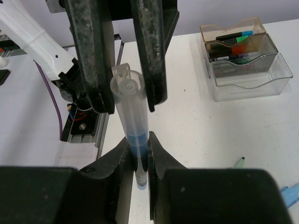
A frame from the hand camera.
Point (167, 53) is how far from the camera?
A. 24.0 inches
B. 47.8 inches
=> A
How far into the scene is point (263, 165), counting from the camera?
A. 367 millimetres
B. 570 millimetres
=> A
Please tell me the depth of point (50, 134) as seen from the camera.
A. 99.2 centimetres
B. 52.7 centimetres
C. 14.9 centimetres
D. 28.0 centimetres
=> B
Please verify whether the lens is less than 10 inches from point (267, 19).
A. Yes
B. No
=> B
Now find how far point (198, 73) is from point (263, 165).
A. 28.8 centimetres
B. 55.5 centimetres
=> A
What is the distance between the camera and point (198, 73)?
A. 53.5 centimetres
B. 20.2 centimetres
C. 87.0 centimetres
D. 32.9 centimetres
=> A
